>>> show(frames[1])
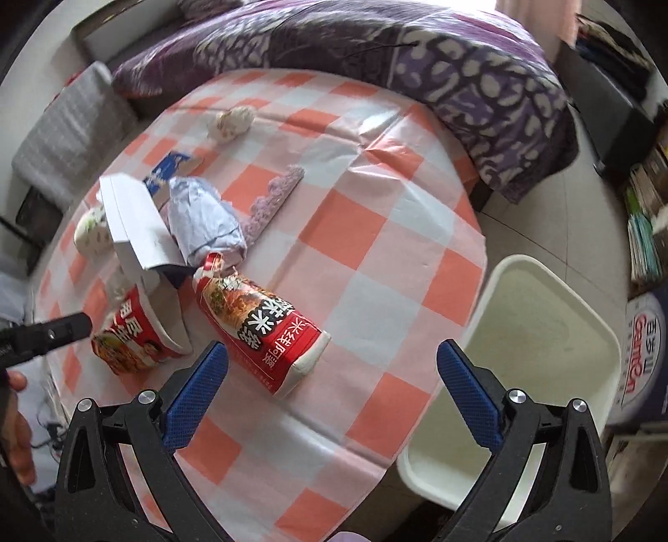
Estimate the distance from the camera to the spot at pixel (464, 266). about 19.6 centimetres
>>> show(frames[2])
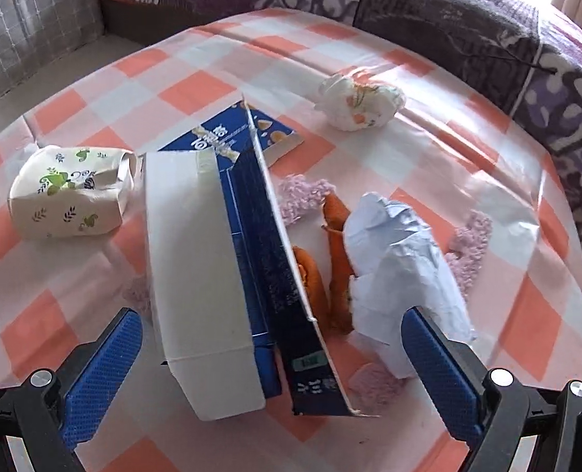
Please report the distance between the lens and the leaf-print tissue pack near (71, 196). about 15.8 centimetres
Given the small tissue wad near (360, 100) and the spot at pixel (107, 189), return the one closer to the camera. the spot at pixel (107, 189)
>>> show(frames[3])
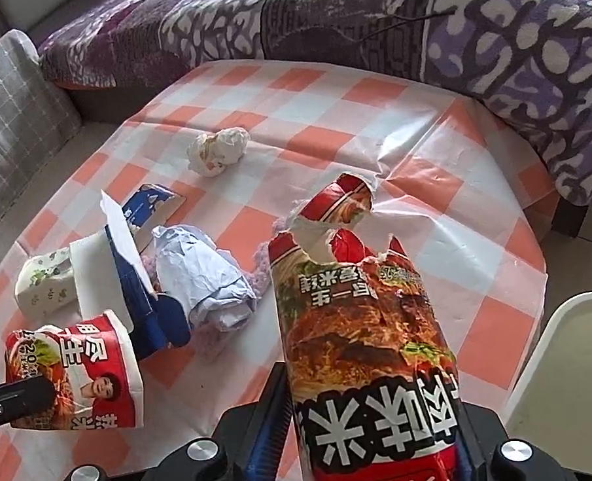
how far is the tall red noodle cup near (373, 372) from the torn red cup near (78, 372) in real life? about 18.7 centimetres
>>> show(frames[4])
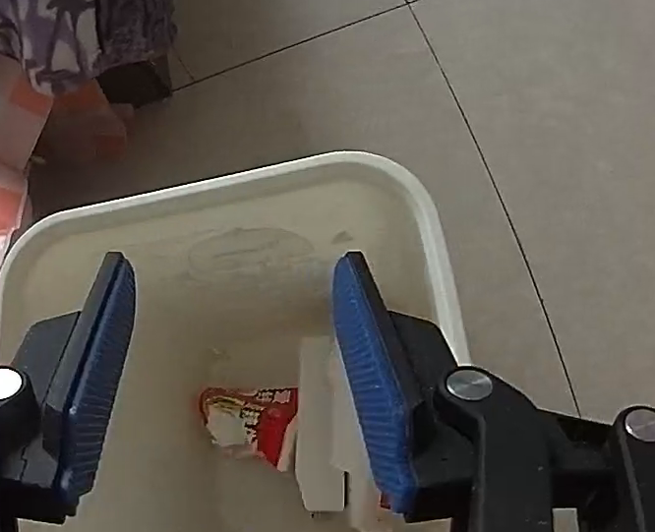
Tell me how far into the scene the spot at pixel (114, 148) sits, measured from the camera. about 60.9 centimetres
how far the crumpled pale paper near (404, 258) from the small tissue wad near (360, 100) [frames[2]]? about 15.0 centimetres
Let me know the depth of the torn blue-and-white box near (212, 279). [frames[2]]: about 12.7 centimetres
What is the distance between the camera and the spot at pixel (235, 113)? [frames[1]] about 24.8 centimetres
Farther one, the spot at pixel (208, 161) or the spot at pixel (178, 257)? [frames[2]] the spot at pixel (208, 161)
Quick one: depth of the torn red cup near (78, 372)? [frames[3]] about 19.6 centimetres
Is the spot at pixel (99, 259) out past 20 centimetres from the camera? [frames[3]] yes
